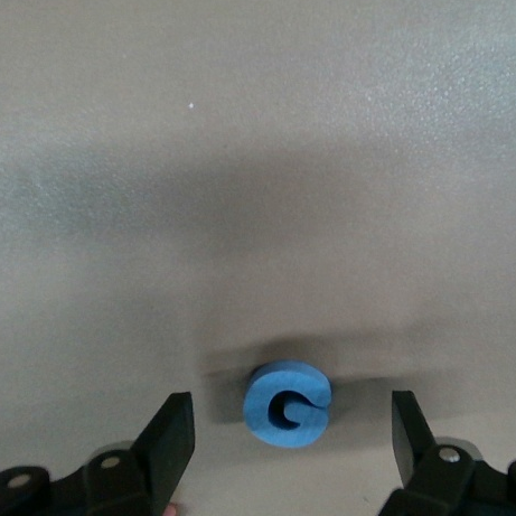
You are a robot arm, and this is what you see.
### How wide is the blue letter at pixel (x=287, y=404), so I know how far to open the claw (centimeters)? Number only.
3

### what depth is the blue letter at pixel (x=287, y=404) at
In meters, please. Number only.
0.15

